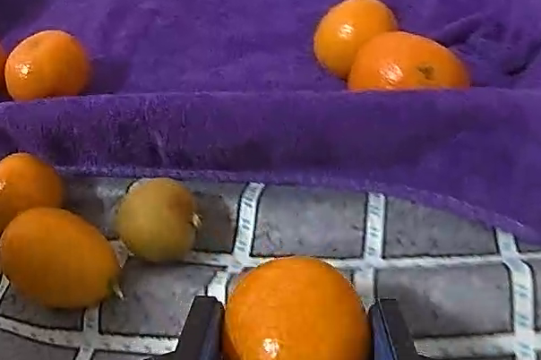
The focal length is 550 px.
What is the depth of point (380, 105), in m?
0.165
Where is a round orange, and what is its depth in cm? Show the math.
Pixel: (397, 59)
Endpoints: (354, 61), (459, 59)
Span in the image = sqrt((459 - 354)**2 + (61 - 59)**2) = 105 px
True span ~ 3.6 cm
Distance from the camera = focal length * true span / span in the image = 550 * 3.6 / 105 = 18.9 cm
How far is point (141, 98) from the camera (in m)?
0.177
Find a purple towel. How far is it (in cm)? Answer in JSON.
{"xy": [193, 11], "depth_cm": 28.4}
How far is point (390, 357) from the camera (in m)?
0.097
